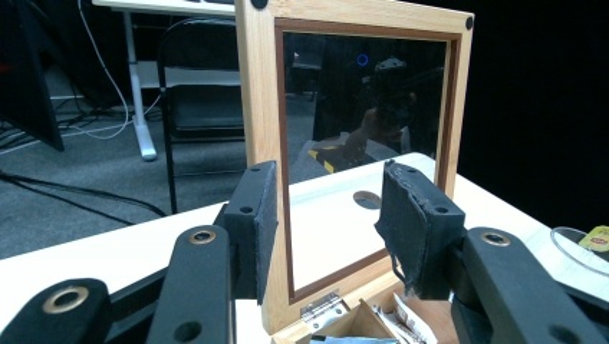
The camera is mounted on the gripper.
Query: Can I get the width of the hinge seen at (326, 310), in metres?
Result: 0.019 m
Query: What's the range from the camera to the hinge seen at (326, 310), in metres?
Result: 0.246 m
